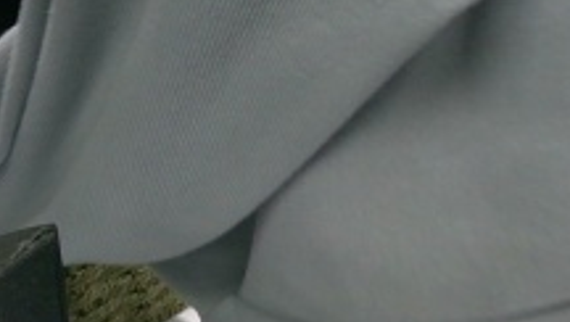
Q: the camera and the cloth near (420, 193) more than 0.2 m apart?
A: No
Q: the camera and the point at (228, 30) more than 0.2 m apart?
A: No
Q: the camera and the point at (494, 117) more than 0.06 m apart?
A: Yes
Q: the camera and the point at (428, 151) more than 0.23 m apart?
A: No
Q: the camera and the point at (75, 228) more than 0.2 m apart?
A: No
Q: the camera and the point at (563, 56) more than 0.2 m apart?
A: No
